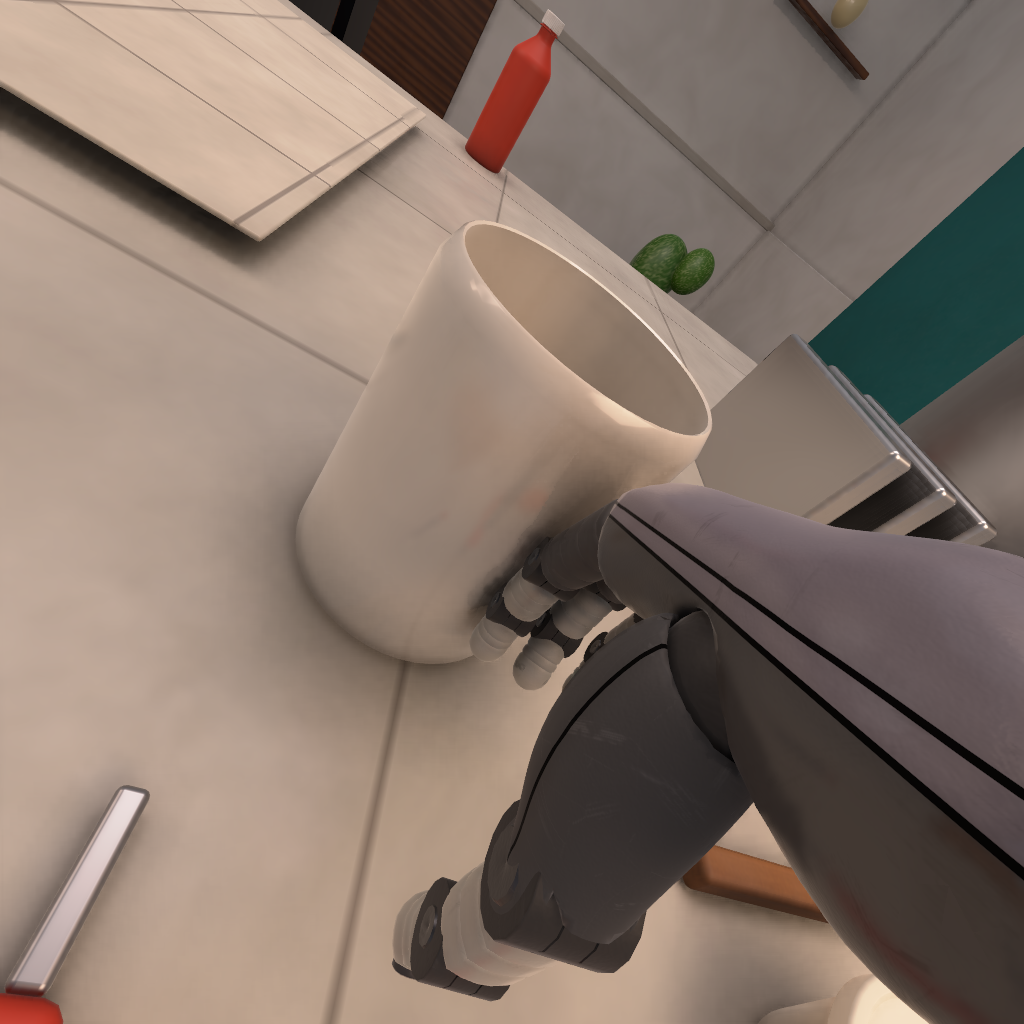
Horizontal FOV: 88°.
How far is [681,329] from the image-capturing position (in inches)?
38.91

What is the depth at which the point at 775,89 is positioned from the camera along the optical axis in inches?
138.19

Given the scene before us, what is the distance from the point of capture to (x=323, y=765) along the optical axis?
175mm

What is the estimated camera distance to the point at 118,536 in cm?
18.4

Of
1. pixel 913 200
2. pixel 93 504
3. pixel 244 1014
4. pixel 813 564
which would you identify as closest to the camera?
pixel 813 564

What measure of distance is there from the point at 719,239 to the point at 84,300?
15.315 feet

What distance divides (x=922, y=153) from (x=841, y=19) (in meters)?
0.95

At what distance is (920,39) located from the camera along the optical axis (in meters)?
3.32

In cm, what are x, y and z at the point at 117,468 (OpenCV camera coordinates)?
(-14.9, -1.6, 19.9)

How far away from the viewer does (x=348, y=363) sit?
32.5 cm

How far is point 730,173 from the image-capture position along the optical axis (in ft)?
12.58

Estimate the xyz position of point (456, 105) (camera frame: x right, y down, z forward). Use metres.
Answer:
(-0.374, -2.740, 3.567)

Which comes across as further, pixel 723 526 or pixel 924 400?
pixel 924 400

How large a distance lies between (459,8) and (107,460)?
4.31m

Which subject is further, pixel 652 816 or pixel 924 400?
pixel 924 400

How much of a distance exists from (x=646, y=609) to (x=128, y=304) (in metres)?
0.28

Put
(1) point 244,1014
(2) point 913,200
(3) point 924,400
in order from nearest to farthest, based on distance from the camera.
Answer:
(1) point 244,1014 < (3) point 924,400 < (2) point 913,200

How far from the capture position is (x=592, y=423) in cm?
13.9

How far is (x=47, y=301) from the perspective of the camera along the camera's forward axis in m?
0.23

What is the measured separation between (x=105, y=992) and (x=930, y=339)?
314.0 centimetres

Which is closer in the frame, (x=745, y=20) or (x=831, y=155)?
(x=745, y=20)

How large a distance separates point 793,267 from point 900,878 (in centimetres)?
427.5

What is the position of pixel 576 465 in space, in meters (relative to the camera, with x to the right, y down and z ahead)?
(0.018, -0.013, 0.147)
